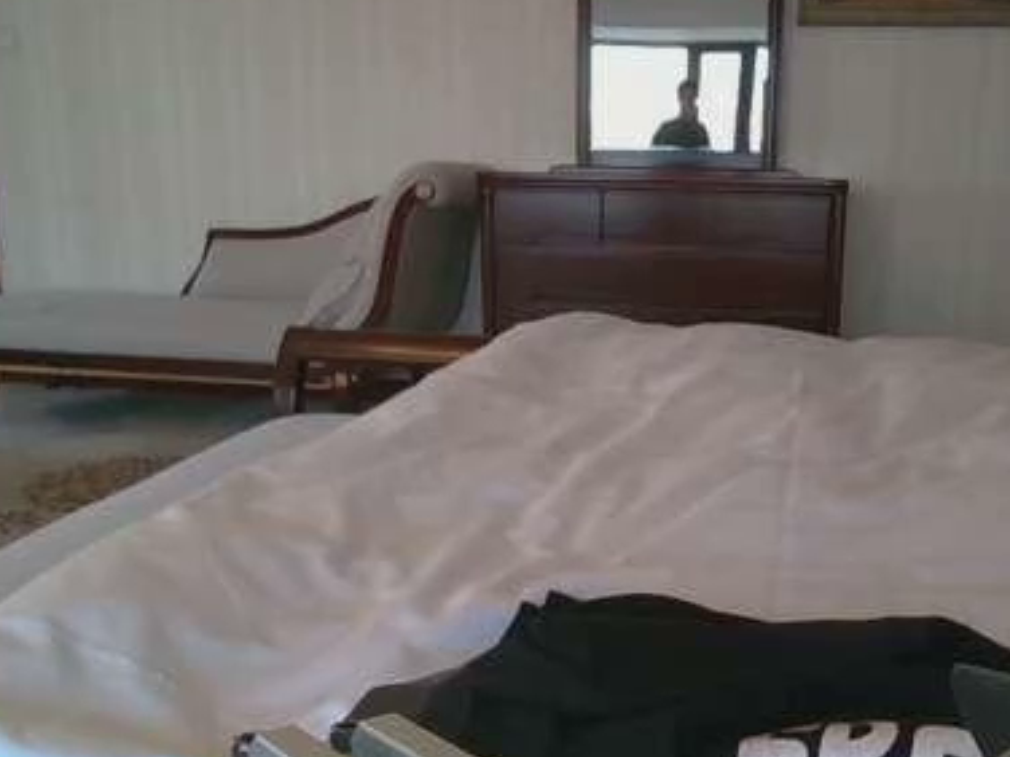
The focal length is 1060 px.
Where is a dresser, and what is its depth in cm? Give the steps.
Location: (697, 245)
Edge pixels: (484, 250), (842, 250)
Apparent span = 842 - 484 = 358 px
Real span ~ 111.6 cm
Depth = focal length * real span / apparent span = 1060 * 111.6 / 358 = 330.4 cm
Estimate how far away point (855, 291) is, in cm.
368.0
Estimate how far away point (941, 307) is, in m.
3.65
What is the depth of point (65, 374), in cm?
347.3
